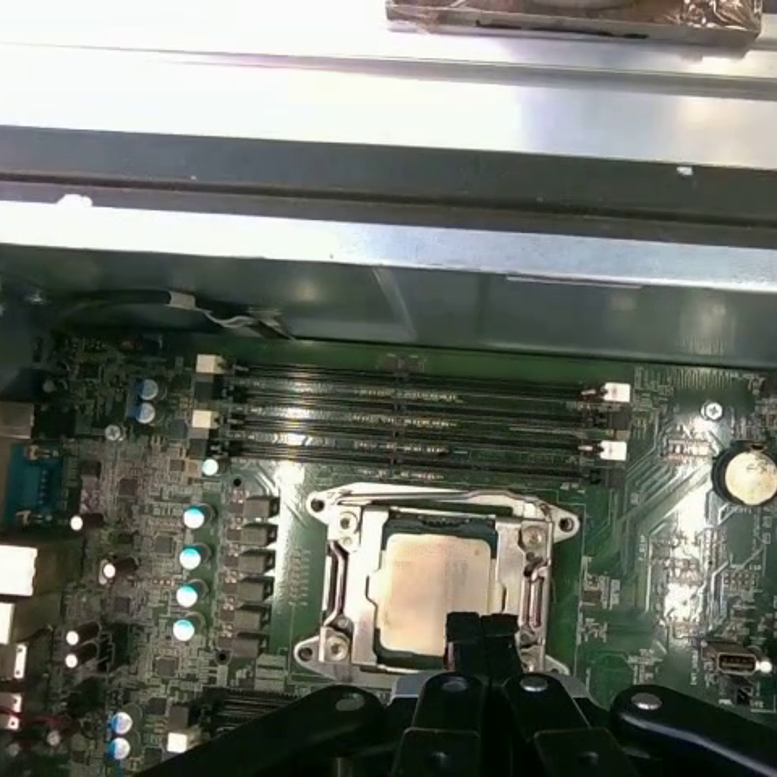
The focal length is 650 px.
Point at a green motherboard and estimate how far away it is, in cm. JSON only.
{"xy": [682, 581], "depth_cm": 23.9}
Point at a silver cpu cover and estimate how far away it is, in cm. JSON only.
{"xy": [416, 554], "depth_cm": 23.4}
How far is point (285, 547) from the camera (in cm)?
24.4
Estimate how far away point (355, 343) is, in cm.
24.7
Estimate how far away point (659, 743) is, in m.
0.101
